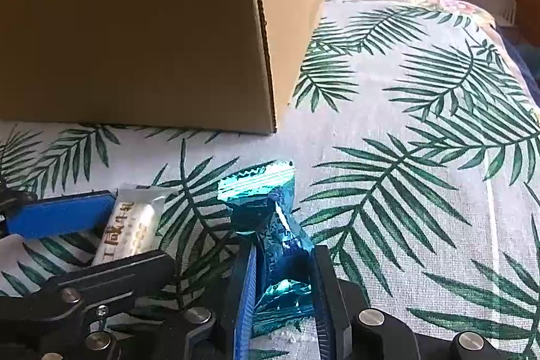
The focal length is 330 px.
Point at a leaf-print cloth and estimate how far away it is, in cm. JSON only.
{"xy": [443, 195], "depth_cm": 14.9}
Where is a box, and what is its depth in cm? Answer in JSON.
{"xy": [184, 21], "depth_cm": 14.1}
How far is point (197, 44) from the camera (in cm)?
15.0
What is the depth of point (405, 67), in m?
0.23
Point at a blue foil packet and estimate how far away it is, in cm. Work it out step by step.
Pixel: (259, 193)
Endpoints: (251, 167), (291, 321)
Span in pixels = √((291 - 251)² + (321 - 167)²) = 159 px
True span ≈ 6.3 cm
Depth = focal length × true span / span in pixels = 330 × 6.3 / 159 = 13.1 cm
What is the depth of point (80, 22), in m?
0.15
